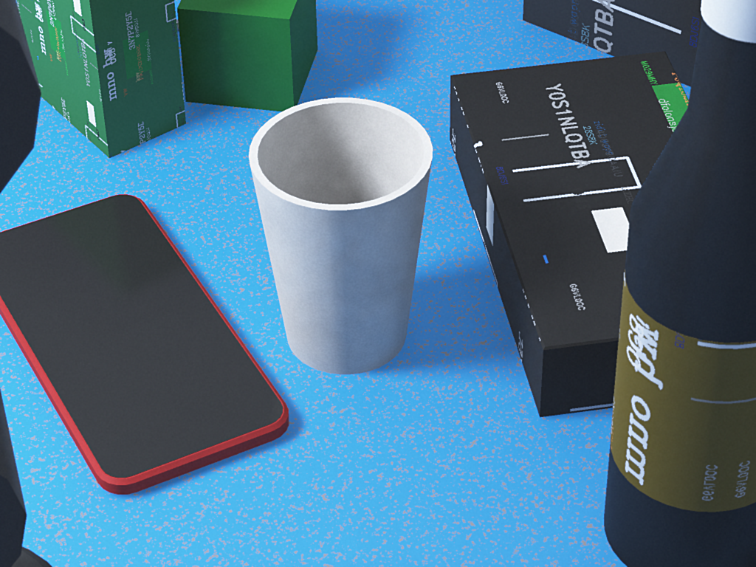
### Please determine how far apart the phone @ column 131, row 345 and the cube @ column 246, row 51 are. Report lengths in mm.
Approximately 167 mm.

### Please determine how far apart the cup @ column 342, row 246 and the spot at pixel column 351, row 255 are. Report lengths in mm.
Approximately 6 mm.

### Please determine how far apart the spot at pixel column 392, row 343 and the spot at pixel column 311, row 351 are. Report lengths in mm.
Approximately 31 mm.

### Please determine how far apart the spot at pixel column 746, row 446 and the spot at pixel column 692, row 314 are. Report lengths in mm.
Approximately 59 mm.

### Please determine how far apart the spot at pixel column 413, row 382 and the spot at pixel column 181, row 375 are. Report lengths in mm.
Approximately 87 mm.

